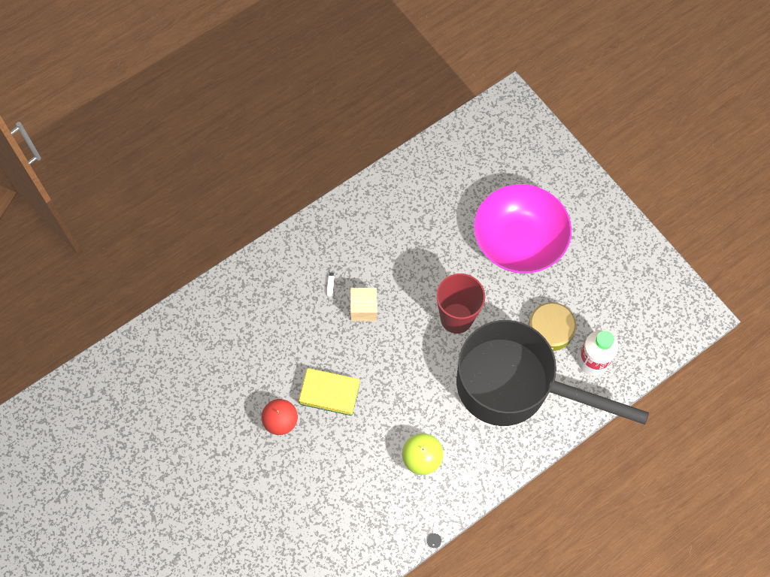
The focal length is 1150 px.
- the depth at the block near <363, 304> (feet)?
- About 6.8 ft.
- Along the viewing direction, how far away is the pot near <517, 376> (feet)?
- Around 6.8 ft.
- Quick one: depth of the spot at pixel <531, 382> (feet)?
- 6.8 ft.
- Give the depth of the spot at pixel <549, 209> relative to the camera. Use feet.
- The camera is 7.2 ft from the spot at pixel <549, 209>.
